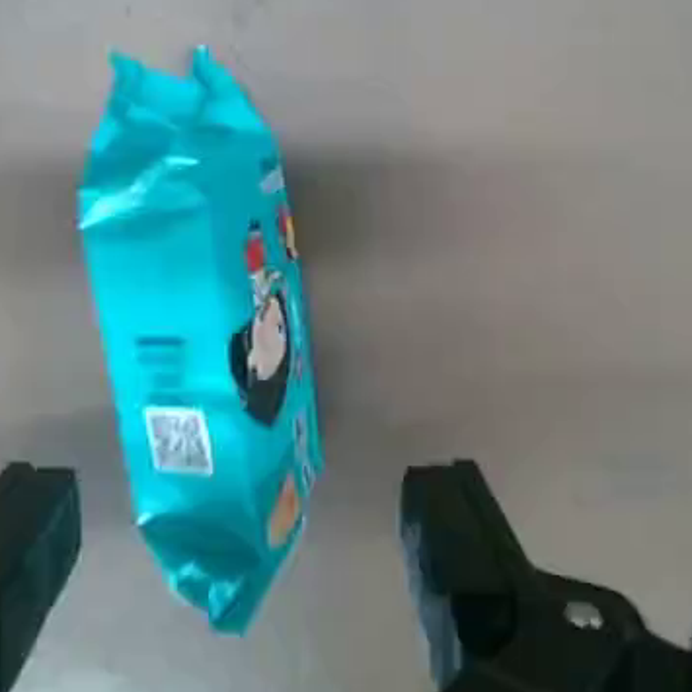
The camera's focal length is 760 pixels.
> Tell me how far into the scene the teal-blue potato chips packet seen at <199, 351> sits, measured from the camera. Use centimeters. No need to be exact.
Looks like 16 cm.
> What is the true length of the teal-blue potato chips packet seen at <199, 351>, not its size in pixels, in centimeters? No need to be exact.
I'd guess 12 cm.
